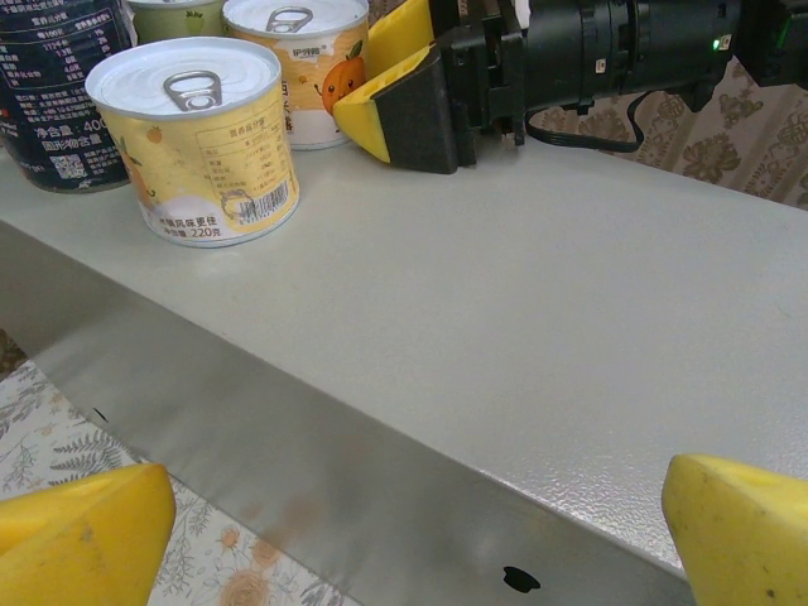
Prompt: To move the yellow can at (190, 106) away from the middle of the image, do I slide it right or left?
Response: Left.

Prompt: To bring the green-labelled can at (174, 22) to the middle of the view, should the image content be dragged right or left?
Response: Right.

